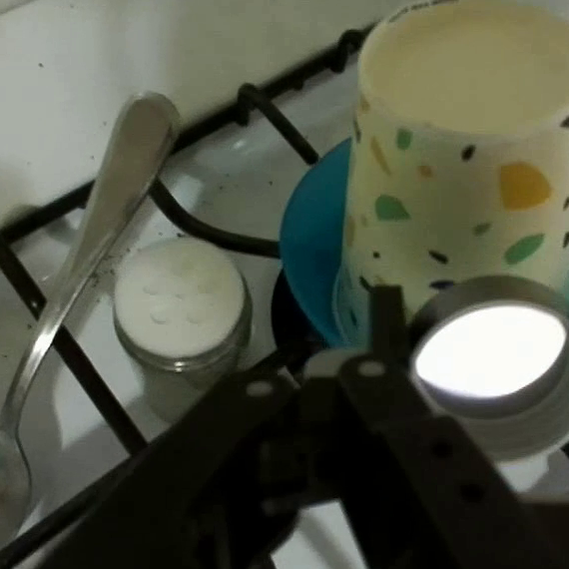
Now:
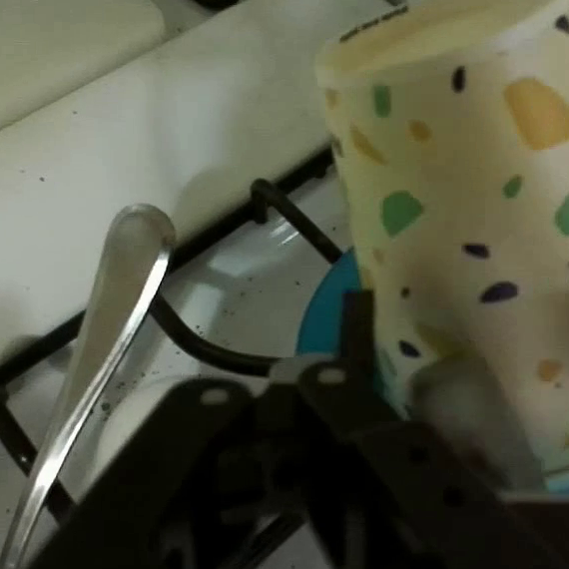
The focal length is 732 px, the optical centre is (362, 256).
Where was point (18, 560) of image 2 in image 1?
[26, 388]
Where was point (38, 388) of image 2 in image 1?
[37, 252]
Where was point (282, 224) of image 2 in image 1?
[263, 126]
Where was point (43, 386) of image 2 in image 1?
[41, 251]
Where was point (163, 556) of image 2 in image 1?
on the gripper
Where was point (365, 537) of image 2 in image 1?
on the gripper
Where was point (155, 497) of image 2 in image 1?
on the gripper
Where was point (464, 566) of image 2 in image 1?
on the gripper
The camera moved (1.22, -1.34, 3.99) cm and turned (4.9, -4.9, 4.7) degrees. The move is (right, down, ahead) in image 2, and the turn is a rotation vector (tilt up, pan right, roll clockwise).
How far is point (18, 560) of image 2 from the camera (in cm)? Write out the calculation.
Same point in image 1: (26, 388)
Lens distortion: small
With the camera's turn undone = (26, 388) rotated by (-4.9, 4.9, -4.7) degrees = (107, 473)
Parallax in x = 107 - 18 = 89 px
Pixels from centre = 107 - 362 = -255 px
Depth = (focal length · move right - pixels from centre · move ahead) / parallax = (732 · 1.22 - (-255) · 3.99) / 89 = (893.04 - (-1017.45)) / 89 = 1910.49 / 89 = 21.5 cm
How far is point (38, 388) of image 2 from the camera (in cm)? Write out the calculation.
Same point in image 1: (37, 252)
Lens distortion: small
With the camera's turn undone = (37, 252) rotated by (-4.9, 4.9, -4.7) degrees = (111, 337)
Parallax in x = 111 - 38 = 73 px
Pixels from centre = 111 - 362 = -251 px
Depth = (focal length · move right - pixels from centre · move ahead) / parallax = (732 · 1.22 - (-251) · 3.99) / 73 = (893.04 - (-1001.49)) / 73 = 1894.53 / 73 = 26.0 cm
